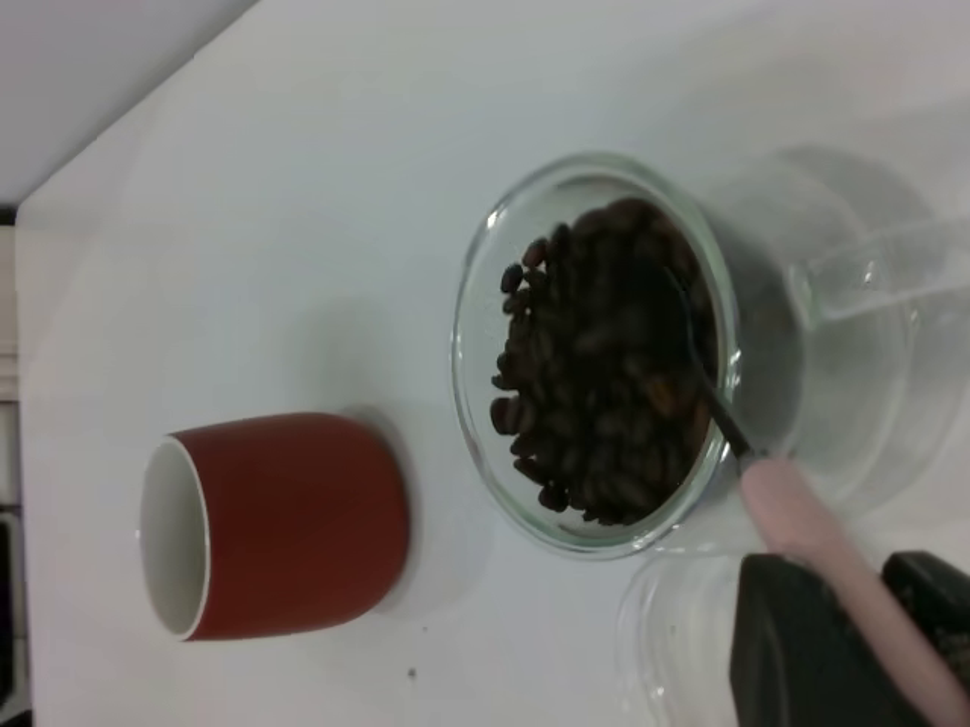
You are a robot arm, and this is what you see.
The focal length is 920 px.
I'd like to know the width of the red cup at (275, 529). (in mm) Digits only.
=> 111
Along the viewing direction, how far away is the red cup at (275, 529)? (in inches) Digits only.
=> 13.5
